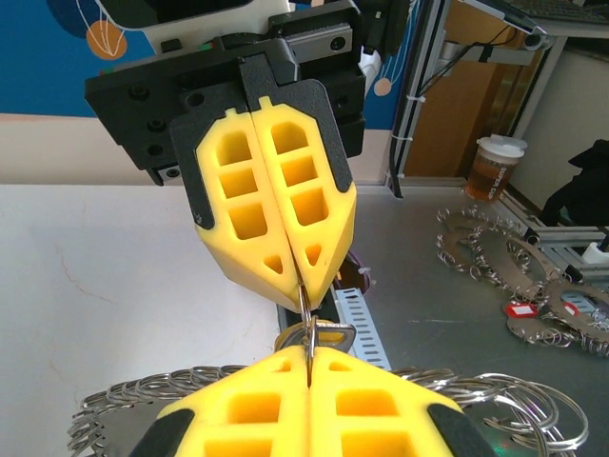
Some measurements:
<question>need distance the paper cup at column 497, row 165 to point column 235, row 44
In mm, please. Answer in JSON.</question>
<answer>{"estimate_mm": 788}</answer>
<question>need distance point column 412, row 251 to point column 479, row 312
In mm, please. Answer in JSON.</question>
<answer>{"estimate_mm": 153}</answer>
<question>need distance point column 160, row 255 to point column 434, row 114
In mm, please. Answer in JSON.</question>
<answer>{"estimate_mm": 754}</answer>
<question>need distance point column 577, row 184 to point column 227, row 260
In mm, please. Answer in JSON.</question>
<answer>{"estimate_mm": 1739}</answer>
<question>Is it point column 235, row 44 or the paper cup at column 497, row 165 that's farther from the camera? Answer in JSON.</question>
<answer>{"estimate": "paper cup at column 497, row 165"}</answer>
<question>As seen in the photo, which lies farther from the camera: point column 412, row 251 or point column 577, row 184? Answer in JSON.</question>
<answer>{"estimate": "point column 577, row 184"}</answer>
<question>Need to know how much deeper point column 160, row 255 is than point column 227, row 260. In mm, please. Answer in JSON.</question>
<answer>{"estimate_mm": 472}</answer>
